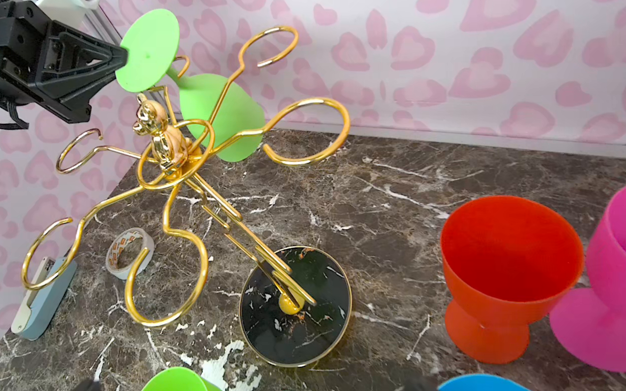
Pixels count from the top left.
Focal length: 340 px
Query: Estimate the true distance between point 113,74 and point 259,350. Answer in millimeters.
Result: About 340 millimeters apart.
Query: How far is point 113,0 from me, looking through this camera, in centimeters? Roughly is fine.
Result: About 65 centimeters from the camera.
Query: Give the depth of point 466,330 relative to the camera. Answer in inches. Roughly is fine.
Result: 16 inches or so.
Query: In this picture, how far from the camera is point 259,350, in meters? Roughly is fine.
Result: That's 0.42 meters.
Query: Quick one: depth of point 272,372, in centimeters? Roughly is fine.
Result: Roughly 42 centimeters.
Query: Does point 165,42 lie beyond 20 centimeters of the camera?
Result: Yes
